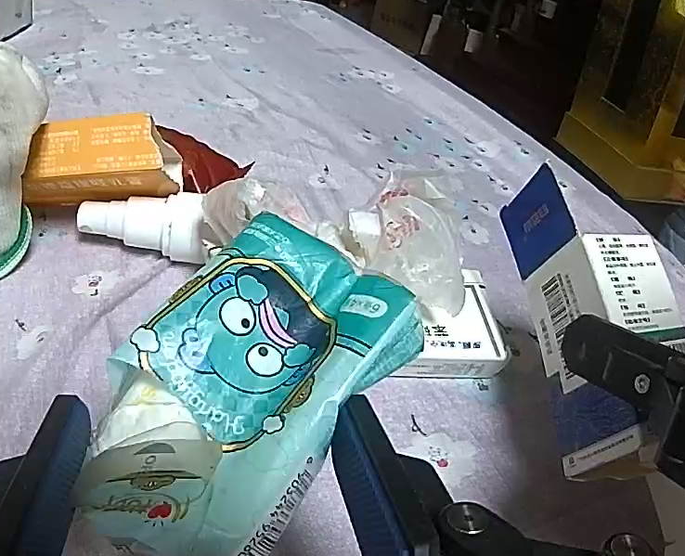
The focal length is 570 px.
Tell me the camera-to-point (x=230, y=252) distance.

About 13cm

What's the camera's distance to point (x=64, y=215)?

About 25cm

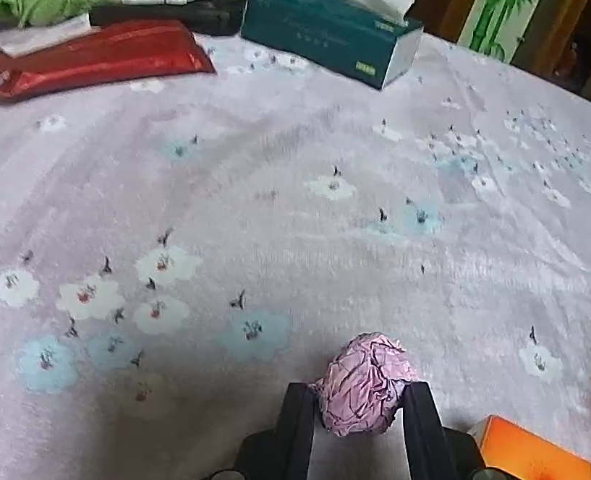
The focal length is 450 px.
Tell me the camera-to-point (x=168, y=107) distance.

About 27cm

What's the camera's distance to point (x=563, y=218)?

About 27cm

